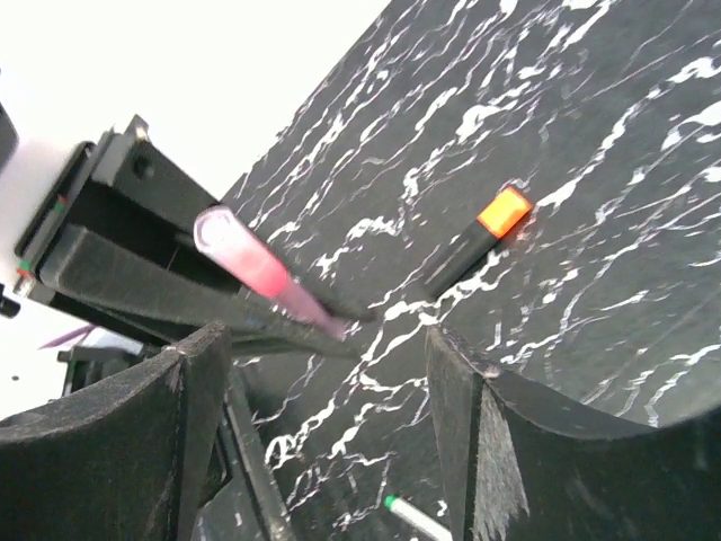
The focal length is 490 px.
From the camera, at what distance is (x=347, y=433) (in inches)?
16.06

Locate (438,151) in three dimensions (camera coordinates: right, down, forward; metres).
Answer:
(0.075, -0.114, 0.471)

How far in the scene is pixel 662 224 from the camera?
1.068 feet

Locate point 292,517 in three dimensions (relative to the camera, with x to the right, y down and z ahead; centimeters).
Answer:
(-5.8, 20.9, 40.8)

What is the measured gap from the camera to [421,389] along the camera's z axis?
15.10 inches

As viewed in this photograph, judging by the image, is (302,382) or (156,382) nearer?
(156,382)

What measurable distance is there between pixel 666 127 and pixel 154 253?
351 mm

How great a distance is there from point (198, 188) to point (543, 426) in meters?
0.159

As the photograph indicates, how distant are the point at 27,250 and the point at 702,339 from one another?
0.343m

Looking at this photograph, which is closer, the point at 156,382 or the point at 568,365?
the point at 156,382

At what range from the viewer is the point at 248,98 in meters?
0.645

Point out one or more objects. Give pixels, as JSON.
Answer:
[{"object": "cap", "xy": [237, 251]}]

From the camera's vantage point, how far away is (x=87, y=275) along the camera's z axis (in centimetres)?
16.2

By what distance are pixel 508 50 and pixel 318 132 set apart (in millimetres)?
239

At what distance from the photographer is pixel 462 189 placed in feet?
1.429

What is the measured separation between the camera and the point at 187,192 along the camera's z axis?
0.611 feet

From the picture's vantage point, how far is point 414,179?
475mm
